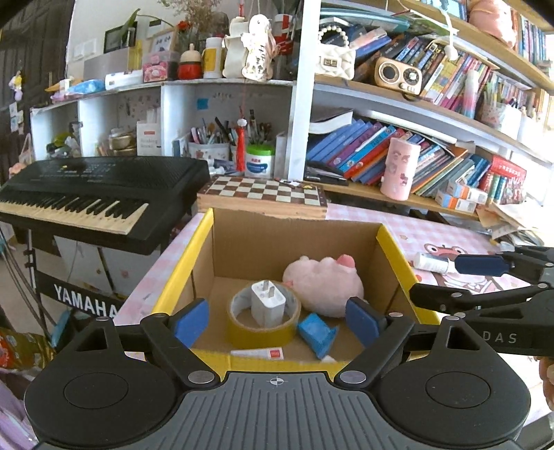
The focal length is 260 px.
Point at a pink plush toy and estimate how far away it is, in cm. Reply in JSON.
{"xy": [324, 285], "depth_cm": 29.7}
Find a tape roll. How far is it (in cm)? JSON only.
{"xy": [243, 336], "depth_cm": 26.0}
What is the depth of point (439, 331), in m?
0.074
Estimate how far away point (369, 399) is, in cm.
4.9
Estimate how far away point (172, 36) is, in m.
0.633
